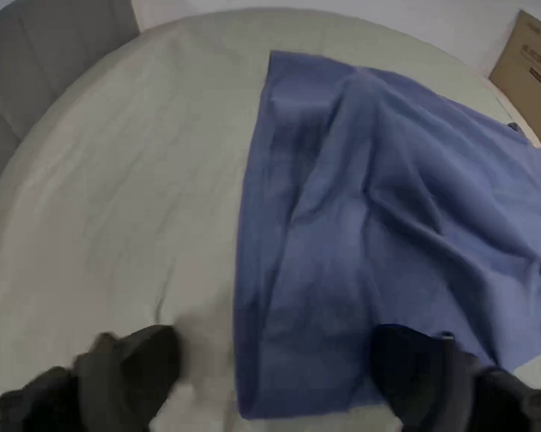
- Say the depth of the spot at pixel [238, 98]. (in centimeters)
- It's about 16.1 cm away.
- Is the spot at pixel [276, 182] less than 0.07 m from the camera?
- no
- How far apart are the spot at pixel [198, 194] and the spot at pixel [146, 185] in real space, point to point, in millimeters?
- roughly 40 mm
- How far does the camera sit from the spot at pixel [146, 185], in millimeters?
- Close to 121 mm.
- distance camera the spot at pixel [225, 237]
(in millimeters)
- About 103 mm from the camera.
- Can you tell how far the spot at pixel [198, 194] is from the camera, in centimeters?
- 11.5 cm from the camera.
